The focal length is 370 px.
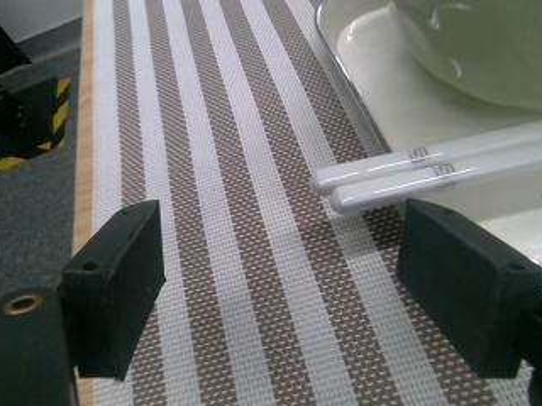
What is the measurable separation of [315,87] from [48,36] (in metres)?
1.51

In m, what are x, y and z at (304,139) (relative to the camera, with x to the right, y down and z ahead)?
(0.013, -0.026, 0.153)

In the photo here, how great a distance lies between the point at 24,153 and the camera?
1.06 metres

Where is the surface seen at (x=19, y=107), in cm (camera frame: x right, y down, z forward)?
(-82.6, -31.5, 113.9)

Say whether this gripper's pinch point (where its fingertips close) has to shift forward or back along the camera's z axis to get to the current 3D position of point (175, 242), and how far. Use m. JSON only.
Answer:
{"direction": "forward", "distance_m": 0.026}

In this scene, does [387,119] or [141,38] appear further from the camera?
[141,38]

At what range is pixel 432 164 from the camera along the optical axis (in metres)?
0.11

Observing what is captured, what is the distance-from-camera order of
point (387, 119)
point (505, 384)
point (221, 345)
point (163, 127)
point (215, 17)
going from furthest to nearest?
point (215, 17)
point (163, 127)
point (387, 119)
point (221, 345)
point (505, 384)

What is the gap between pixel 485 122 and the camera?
0.14m

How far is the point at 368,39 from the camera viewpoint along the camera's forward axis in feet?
0.56

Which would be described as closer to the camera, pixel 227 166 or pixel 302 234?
pixel 302 234

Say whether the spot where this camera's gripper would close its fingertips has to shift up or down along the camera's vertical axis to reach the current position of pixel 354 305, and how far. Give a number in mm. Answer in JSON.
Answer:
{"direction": "down", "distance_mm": 25}

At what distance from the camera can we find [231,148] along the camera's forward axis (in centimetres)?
15.8

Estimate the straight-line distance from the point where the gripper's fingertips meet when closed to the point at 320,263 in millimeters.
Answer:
24

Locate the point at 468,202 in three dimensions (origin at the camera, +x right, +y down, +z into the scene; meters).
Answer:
(0.064, 0.000, 0.124)

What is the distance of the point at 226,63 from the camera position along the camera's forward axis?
18.6 centimetres

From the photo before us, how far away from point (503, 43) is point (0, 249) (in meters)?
1.15

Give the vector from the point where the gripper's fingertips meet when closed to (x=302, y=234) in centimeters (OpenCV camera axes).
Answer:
(1.0, 0.4, 1.8)

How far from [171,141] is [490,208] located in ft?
0.42

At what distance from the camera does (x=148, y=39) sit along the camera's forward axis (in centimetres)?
21.1

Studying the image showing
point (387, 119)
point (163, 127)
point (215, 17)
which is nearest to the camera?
point (387, 119)

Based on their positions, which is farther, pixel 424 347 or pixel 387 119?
pixel 387 119

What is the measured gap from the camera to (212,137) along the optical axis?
16.3 cm

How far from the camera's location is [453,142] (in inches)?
4.60

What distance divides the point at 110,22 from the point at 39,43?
1394 millimetres

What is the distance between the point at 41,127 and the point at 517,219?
1.29m

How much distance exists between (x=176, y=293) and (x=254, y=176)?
54 mm
